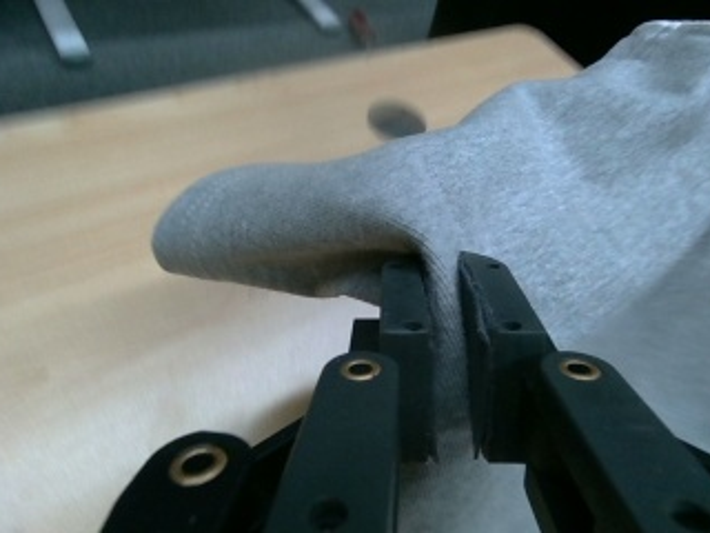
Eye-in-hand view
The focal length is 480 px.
(1) Work out how far the spot at [513, 354] is from the camera's viewpoint. [inches] Round it. Format: JSON
Solution: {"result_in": 3}
(2) When you look at this picture and think about how far things are from the camera, which would you say is nearer, the spot at [25, 243] or the spot at [549, 169]? Format: JSON
Solution: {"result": "spot at [549, 169]"}
(3) Is the spot at [620, 192] further away from the camera than the spot at [174, 169]? Format: JSON
Solution: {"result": false}
